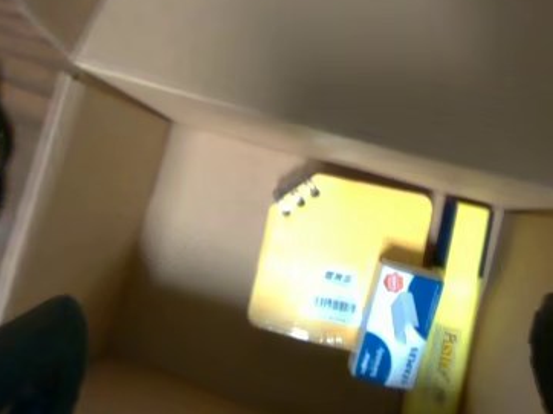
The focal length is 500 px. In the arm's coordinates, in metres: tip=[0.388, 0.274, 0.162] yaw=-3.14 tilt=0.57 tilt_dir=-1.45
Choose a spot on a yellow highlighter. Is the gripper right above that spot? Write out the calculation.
Yellow highlighter: at (433, 401)
Going straight down, the gripper lands at: (328, 265)
Error right in the image ≈ 0.049 m
Error up in the image ≈ -0.063 m
Image right, in the arm's axes = (cos(yaw), sin(yaw)) = (cos(-3.14), sin(-3.14)) = (-1.000, -0.002)
Image up, in the arm's axes = (-sin(yaw), cos(yaw)) = (0.002, -1.000)
Move = error right × image right + error up × image up = 0.049 × (-1.000, -0.002) + (-0.063) × (0.002, -1.000) = (-0.049, 0.063) m
New position = tip + move = (0.388, 0.274) + (-0.049, 0.063) = (0.339, 0.337) m
Length of the move = √((-0.049)² + 0.063²) = 0.080 m
Lined up (within 0.02 m)? 0.080 ≥ 0.02, so no
